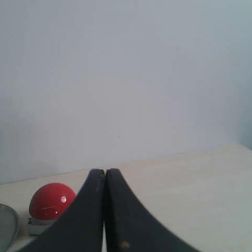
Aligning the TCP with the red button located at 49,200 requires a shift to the left.
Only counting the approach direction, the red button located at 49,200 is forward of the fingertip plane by 0.289 m.
